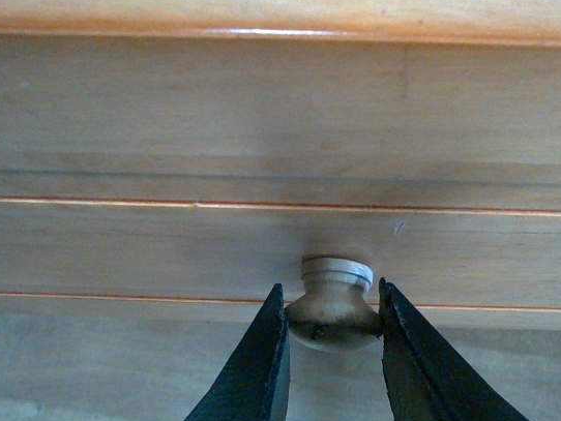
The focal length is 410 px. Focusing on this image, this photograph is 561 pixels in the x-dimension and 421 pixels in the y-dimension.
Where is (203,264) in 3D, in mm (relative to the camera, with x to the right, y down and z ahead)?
(-18, 13, 99)

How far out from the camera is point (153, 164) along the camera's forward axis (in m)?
0.064

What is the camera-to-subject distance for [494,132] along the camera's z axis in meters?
0.055

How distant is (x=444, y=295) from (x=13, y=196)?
10.5 cm

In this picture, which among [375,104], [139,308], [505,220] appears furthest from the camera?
[139,308]

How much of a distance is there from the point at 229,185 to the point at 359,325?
4.5 cm

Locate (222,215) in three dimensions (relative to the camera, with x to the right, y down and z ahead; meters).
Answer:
(-0.011, 0.001, 0.076)

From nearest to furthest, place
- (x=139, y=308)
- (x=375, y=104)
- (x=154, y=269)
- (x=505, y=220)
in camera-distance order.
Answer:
1. (x=375, y=104)
2. (x=505, y=220)
3. (x=154, y=269)
4. (x=139, y=308)

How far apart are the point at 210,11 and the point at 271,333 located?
5.6cm

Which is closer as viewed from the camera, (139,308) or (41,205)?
(41,205)

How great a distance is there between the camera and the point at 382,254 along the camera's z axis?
0.300 feet

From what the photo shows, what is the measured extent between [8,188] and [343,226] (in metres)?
0.059

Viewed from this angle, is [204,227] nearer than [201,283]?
Yes

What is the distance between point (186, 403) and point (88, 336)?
0.123 metres

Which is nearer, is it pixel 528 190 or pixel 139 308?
pixel 528 190

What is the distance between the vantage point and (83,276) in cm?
11.2

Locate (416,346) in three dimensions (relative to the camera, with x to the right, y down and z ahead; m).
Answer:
(0.025, 0.025, 0.075)

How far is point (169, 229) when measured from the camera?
0.267 ft

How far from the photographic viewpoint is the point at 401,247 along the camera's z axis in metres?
0.087

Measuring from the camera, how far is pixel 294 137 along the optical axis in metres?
0.057

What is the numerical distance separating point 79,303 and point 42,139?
97 millimetres

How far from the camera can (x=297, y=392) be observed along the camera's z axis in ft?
1.264

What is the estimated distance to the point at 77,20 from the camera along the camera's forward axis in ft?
0.151
